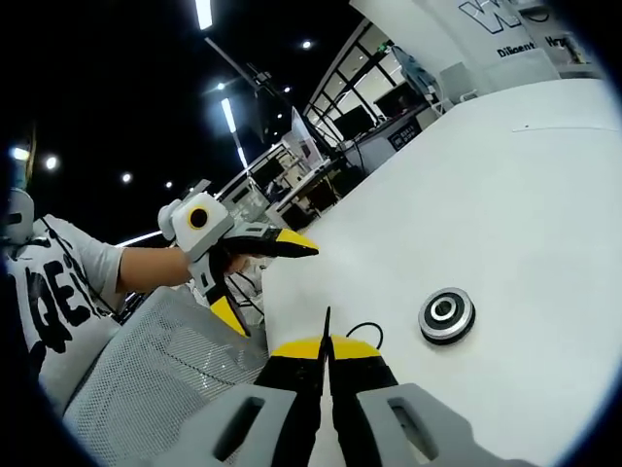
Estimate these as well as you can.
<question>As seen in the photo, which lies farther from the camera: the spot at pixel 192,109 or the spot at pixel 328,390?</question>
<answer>The spot at pixel 192,109, it's more distant.</answer>
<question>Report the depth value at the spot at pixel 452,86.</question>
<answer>Somewhere near 1352 millimetres.</answer>
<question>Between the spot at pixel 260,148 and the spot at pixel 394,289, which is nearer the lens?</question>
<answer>The spot at pixel 394,289 is nearer the lens.</answer>
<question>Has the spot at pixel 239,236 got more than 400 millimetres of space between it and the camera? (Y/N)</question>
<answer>N.</answer>
